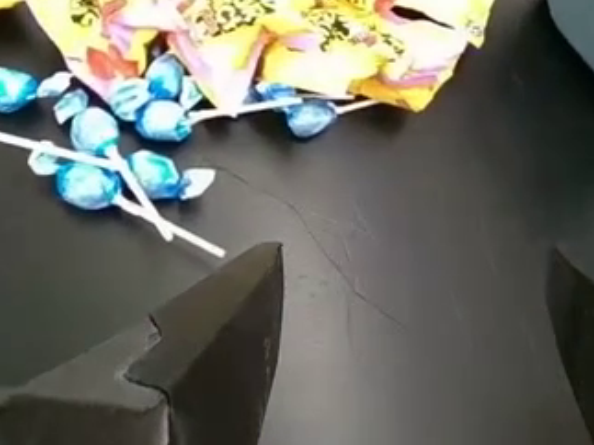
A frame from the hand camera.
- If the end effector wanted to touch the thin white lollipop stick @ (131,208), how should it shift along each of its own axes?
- It's 111 millimeters to the left, 54 millimeters down and 144 millimeters forward in the gripper's frame.
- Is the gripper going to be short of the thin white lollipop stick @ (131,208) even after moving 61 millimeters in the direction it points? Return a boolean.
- True
